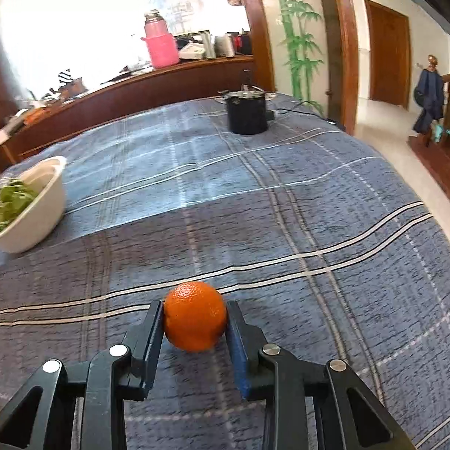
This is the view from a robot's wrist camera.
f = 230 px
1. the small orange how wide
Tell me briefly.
I'd say 1.2 inches.
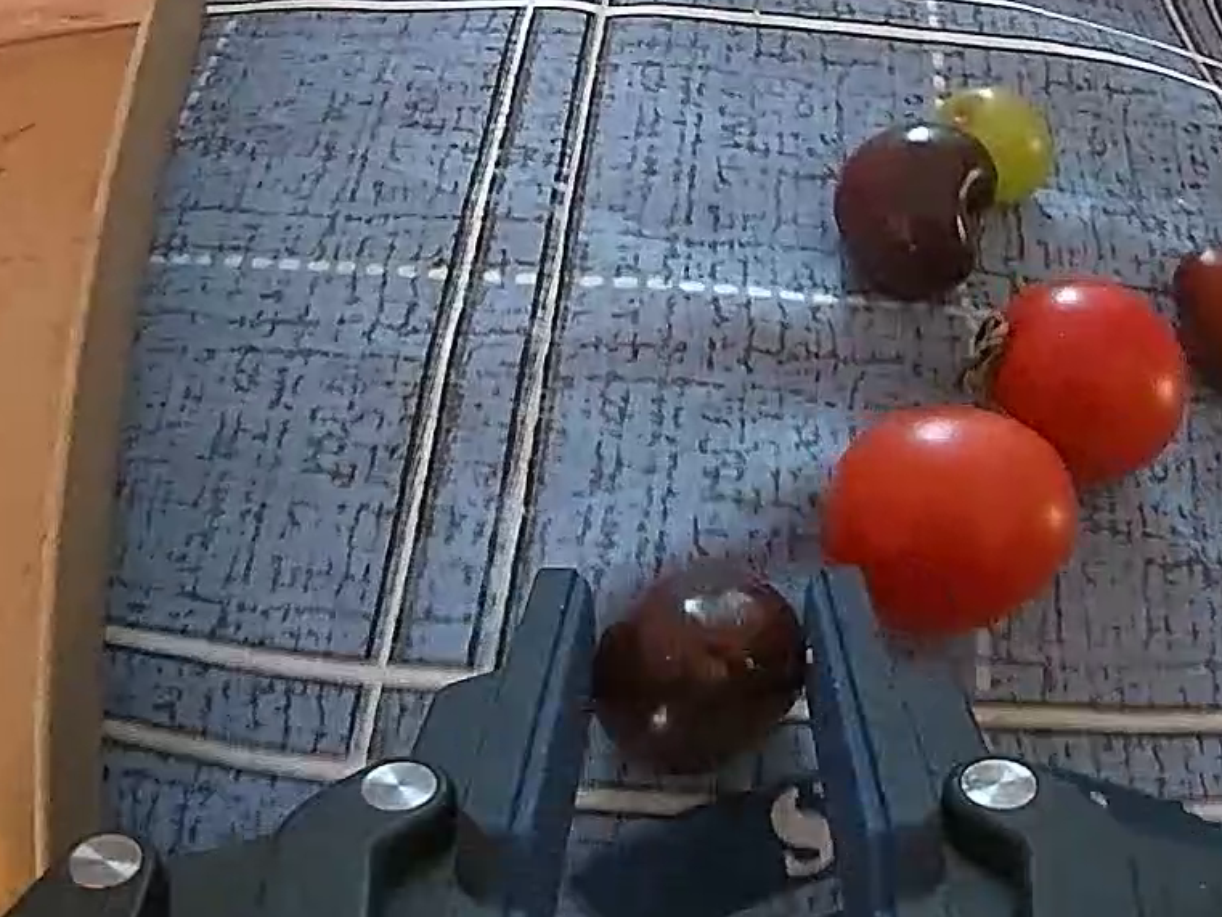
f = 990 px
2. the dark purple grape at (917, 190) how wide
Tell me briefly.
I'd say 1.0 inches.
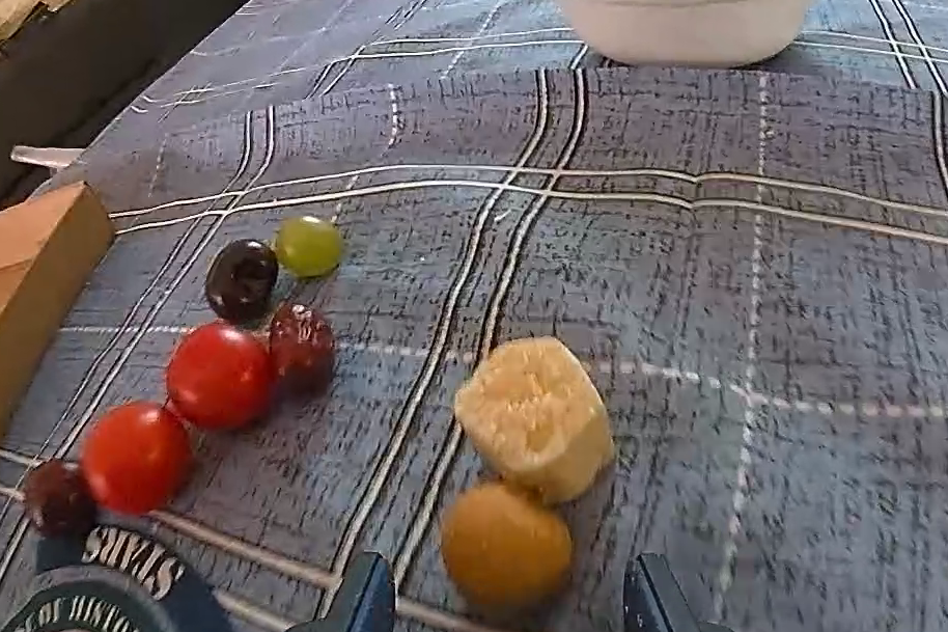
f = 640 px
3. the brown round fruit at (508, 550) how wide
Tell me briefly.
I'd say 1.0 inches.
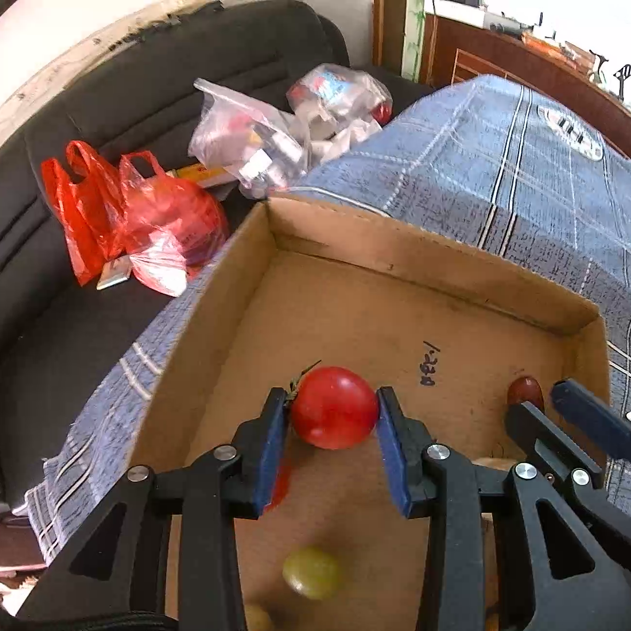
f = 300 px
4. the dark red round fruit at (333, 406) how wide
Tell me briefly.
I'd say 1.2 inches.
